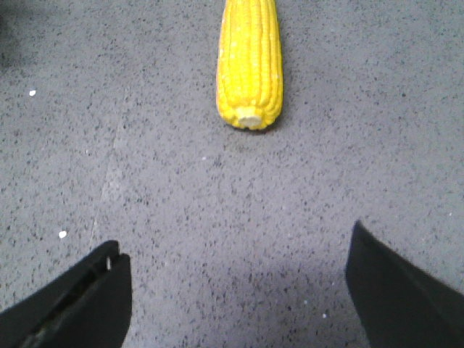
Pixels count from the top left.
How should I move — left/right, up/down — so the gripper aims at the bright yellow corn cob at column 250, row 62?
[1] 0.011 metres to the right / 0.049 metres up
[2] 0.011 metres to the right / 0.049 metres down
1
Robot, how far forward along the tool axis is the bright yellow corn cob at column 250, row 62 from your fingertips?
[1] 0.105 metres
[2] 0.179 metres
2
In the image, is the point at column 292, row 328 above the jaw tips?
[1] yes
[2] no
2
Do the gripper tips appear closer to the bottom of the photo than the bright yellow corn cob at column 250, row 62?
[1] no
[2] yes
2
